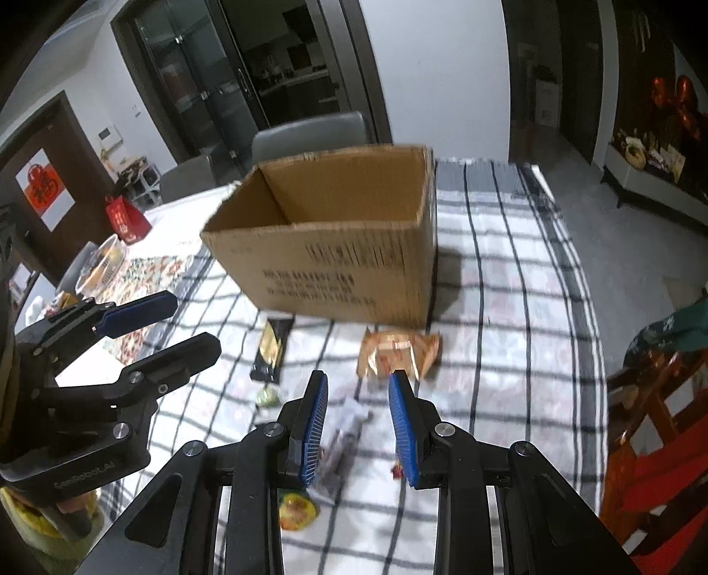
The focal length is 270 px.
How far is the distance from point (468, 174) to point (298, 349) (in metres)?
0.45

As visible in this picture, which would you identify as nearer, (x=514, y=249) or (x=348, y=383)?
(x=348, y=383)

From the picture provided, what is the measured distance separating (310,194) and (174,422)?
37.8cm

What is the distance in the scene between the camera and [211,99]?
117.8 cm

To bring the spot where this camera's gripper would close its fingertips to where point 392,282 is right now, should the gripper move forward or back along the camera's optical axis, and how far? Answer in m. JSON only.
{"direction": "forward", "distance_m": 0.106}

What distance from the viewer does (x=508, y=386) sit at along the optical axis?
0.24 meters

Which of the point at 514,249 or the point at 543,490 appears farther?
the point at 514,249

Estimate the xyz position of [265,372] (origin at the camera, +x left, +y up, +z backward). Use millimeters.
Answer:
(110, -81, -304)

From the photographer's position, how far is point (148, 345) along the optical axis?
15.66 inches

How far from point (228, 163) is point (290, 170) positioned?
1.79 m

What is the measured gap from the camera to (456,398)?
0.25 metres

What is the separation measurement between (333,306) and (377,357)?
0.259ft

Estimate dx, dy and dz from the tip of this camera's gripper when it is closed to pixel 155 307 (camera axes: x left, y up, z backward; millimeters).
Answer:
(130, 35, -10)

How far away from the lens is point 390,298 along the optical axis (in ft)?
0.84

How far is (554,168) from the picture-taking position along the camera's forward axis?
159.7 centimetres

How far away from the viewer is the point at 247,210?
0.32 meters

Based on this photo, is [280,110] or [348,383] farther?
[280,110]

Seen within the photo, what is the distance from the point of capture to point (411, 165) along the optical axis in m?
0.28

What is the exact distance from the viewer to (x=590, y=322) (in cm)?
24.4

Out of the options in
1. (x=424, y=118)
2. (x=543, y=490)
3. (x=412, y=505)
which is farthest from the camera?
(x=424, y=118)

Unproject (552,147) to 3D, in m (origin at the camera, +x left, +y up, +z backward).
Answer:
(-1.877, 1.527, -1.808)

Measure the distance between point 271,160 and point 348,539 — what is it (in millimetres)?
830

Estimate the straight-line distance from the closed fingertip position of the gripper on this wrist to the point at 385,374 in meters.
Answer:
0.14

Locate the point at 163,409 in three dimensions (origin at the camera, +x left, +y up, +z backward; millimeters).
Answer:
(296, -159, -314)

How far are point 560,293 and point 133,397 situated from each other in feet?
1.32

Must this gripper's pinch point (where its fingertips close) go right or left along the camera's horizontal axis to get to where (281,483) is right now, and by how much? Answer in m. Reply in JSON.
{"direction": "left", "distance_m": 0.023}

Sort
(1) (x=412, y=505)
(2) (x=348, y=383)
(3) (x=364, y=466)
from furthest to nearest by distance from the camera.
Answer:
(2) (x=348, y=383), (3) (x=364, y=466), (1) (x=412, y=505)
